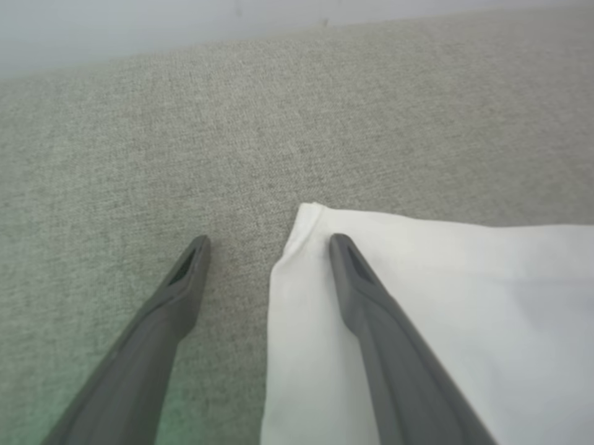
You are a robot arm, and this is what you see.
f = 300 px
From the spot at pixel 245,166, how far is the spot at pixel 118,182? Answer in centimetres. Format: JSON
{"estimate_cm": 5.4}
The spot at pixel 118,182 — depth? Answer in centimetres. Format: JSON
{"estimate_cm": 12.0}
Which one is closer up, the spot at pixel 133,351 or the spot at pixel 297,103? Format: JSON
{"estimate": "spot at pixel 133,351"}
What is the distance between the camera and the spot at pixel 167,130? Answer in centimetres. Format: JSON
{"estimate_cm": 13.4}
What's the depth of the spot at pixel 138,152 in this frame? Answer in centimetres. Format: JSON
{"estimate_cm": 12.7}
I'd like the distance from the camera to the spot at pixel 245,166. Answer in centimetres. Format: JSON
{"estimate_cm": 13.0}
